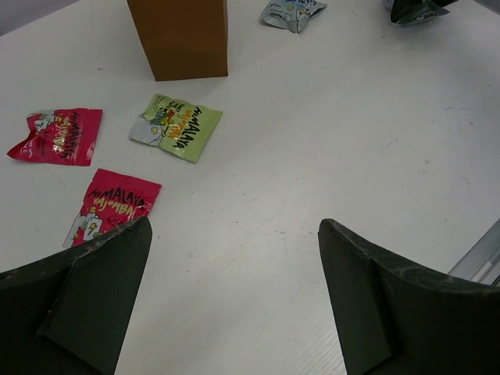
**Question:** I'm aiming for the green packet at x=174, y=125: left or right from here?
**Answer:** Left.

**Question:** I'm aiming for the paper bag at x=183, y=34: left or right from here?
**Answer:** Left.

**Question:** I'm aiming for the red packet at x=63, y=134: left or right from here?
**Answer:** Left.

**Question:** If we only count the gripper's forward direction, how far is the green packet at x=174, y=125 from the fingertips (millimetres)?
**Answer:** Approx. 251 millimetres.

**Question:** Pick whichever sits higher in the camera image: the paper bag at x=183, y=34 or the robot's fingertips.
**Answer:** The paper bag at x=183, y=34.

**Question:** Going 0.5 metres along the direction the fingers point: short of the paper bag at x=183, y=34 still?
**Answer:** Nope.

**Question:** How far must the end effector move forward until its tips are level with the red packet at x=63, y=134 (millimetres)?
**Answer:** Approx. 238 millimetres.

